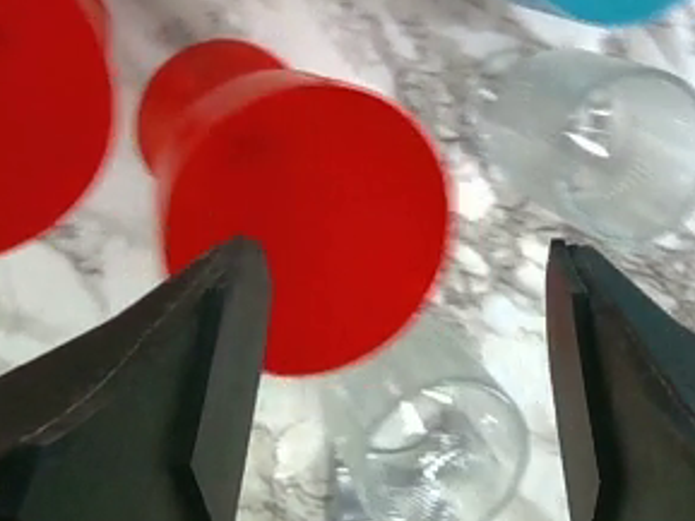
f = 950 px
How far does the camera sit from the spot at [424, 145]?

~26.3cm

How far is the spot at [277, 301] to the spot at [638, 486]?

~18.8cm

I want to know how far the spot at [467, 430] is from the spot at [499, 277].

~12.3cm

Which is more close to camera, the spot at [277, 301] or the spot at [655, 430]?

the spot at [655, 430]

